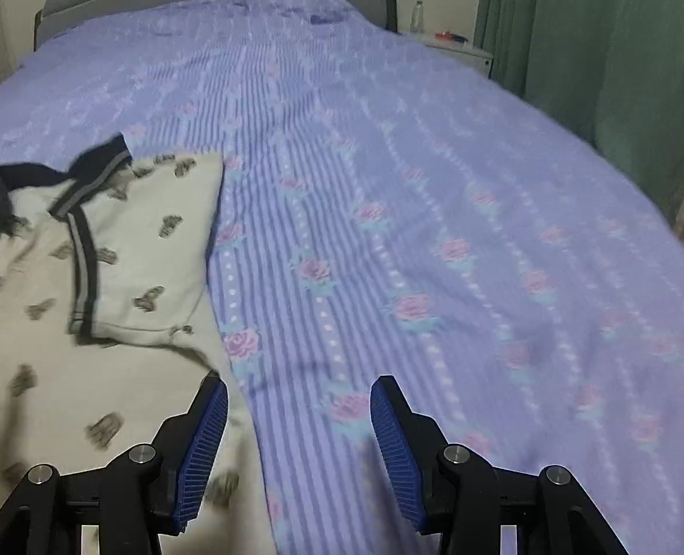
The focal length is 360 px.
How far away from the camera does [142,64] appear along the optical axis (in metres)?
0.520

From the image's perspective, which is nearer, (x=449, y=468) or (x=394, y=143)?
(x=449, y=468)

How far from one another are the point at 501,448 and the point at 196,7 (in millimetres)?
1593

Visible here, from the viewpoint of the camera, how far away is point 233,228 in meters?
0.229

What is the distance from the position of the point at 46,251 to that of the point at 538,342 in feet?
1.121

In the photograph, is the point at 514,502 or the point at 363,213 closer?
the point at 514,502

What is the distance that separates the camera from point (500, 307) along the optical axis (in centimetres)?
20.9

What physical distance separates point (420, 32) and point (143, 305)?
2.182 metres

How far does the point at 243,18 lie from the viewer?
0.895 metres

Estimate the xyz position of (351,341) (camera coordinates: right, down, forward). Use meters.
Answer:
(0.005, 0.033, 0.185)

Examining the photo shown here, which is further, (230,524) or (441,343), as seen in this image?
(441,343)

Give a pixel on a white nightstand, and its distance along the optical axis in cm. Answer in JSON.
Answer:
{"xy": [460, 47], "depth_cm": 163.0}

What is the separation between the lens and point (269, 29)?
29.92 inches

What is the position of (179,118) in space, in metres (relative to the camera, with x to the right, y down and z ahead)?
(-0.172, -0.176, 0.341)

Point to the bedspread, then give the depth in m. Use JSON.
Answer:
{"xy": [412, 236], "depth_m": 0.241}

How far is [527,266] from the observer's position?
0.235 m

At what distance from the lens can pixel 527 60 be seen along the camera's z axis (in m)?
1.319

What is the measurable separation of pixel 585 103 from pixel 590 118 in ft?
0.209

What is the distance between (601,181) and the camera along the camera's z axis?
0.350 m
